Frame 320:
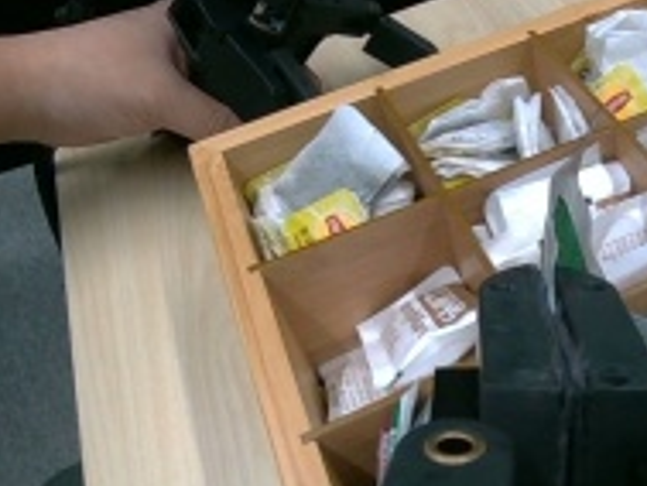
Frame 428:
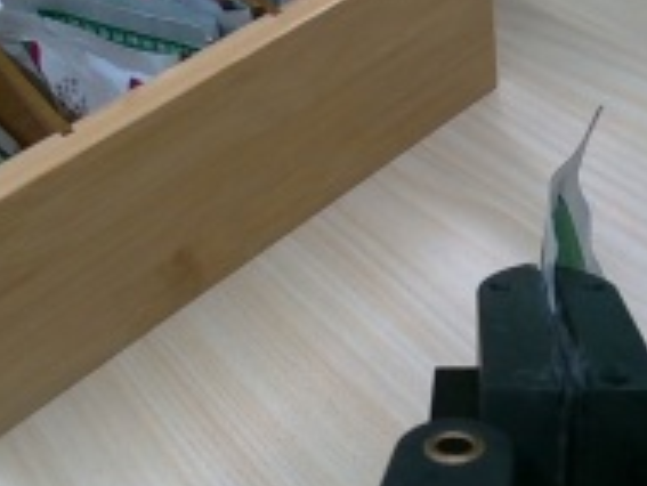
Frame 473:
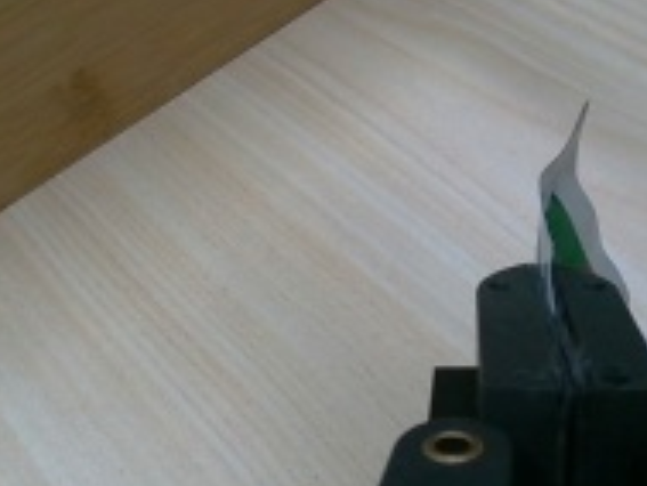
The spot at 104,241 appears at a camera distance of 207 mm.
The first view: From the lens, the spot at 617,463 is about 73 mm away.
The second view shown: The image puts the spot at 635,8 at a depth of 321 mm.
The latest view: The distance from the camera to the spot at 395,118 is 212 mm.
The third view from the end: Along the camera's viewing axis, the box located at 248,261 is 262 mm out.
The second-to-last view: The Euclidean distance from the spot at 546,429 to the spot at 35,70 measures 241 mm.
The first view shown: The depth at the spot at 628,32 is 287 mm.
